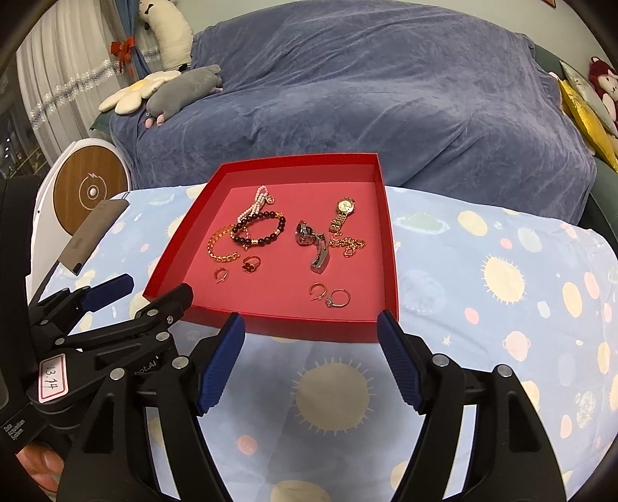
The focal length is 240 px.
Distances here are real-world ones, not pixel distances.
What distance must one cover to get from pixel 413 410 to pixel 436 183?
680 millimetres

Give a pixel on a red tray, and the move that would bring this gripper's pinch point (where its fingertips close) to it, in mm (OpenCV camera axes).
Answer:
(390, 247), offset (70, -40, 73)

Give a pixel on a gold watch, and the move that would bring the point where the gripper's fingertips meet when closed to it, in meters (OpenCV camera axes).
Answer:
(342, 211), offset (0.040, -0.085, 0.161)

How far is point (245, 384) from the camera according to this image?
181 millimetres

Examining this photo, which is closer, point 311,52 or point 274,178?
point 274,178

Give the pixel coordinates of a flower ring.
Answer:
(249, 264)

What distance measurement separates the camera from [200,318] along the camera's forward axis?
20.4cm

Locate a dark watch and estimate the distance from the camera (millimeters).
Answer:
(317,241), 269 millimeters

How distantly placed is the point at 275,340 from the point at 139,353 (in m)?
0.141

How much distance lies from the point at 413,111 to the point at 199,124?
2.484 ft

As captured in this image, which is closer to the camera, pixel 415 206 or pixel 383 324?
pixel 383 324

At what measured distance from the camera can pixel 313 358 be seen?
192mm

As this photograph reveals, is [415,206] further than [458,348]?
Yes

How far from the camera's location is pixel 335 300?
0.225 m

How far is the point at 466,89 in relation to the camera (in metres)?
0.624

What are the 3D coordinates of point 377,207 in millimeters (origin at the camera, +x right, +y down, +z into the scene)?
(89, -56, 298)

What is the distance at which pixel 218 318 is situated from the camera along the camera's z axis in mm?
191

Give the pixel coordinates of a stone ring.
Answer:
(339, 298)

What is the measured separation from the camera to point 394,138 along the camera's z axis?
61.7 cm

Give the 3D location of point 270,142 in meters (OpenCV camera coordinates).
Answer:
(-0.129, -0.361, 0.730)

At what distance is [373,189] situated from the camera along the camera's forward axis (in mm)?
324

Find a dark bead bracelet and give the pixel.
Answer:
(259,228)

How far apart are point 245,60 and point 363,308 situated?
4.518 feet
